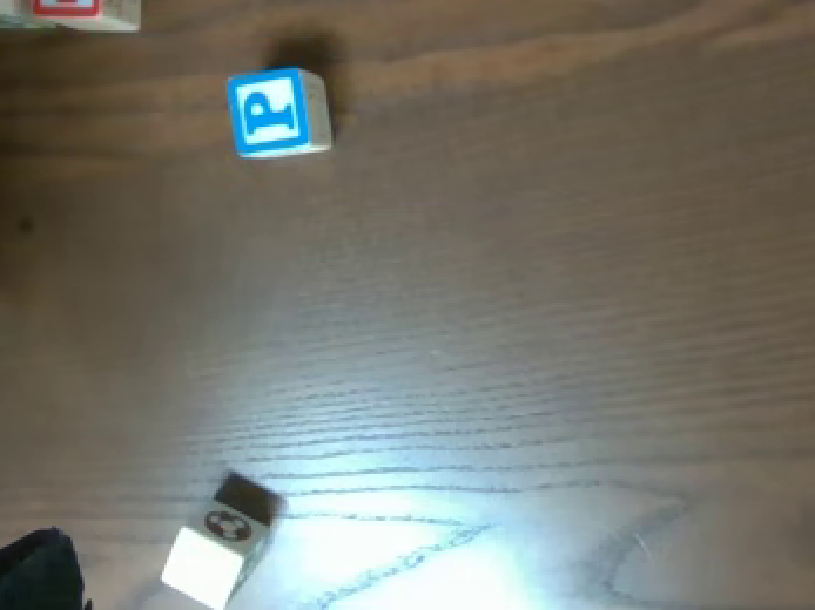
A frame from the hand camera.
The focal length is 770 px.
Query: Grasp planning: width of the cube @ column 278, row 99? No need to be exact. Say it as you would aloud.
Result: four centimetres
